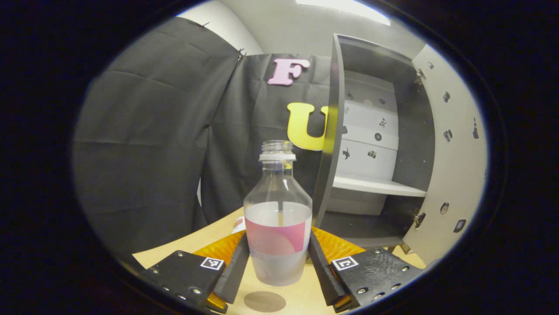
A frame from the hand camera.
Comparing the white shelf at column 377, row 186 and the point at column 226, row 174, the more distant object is the point at column 226, row 174.
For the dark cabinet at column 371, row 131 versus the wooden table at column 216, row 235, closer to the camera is the wooden table.
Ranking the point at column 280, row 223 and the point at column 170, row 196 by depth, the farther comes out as the point at column 170, row 196.
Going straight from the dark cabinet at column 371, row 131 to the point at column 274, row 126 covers 58.0 cm.
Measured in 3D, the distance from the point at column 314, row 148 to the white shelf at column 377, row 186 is 48.6 cm.
